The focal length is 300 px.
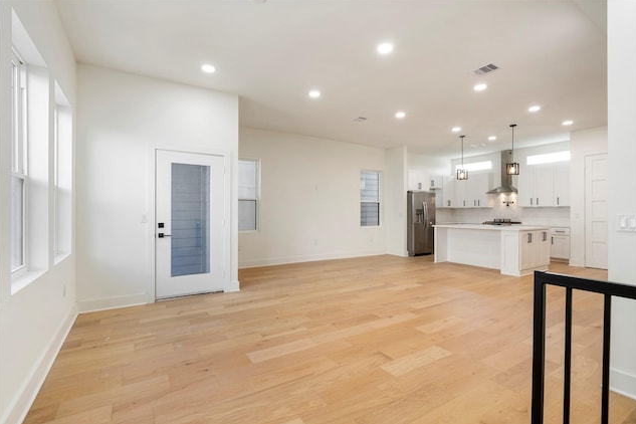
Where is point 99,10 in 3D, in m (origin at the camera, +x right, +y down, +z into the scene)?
(-1.97, -1.82, 2.67)

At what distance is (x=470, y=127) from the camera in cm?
617

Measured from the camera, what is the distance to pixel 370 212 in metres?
8.24

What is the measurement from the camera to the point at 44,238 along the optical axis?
2.41m

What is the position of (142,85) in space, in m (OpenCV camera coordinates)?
(-2.32, -1.66, 3.90)

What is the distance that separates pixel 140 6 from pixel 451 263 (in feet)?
22.5

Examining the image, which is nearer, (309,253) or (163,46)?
(163,46)

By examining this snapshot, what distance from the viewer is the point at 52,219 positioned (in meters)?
2.58

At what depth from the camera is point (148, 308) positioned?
12.0ft

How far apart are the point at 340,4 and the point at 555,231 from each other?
24.8ft

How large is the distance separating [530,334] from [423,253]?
17.6 feet

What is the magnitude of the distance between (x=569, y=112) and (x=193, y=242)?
6.59 meters

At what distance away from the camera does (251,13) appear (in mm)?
2688

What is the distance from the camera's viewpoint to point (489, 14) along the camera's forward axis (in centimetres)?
265

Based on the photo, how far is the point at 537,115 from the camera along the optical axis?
5315 mm

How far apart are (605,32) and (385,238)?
613 cm

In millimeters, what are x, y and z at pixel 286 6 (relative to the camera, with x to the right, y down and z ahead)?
(-273, -1802, 2590)

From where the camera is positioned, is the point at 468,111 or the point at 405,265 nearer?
the point at 468,111

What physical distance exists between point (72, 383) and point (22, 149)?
1.80m

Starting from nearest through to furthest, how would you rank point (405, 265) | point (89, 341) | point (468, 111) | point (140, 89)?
point (89, 341), point (140, 89), point (468, 111), point (405, 265)

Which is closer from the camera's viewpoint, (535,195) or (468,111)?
(468,111)

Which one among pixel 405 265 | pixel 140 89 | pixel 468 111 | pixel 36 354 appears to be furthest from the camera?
pixel 405 265

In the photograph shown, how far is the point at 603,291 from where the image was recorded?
109cm
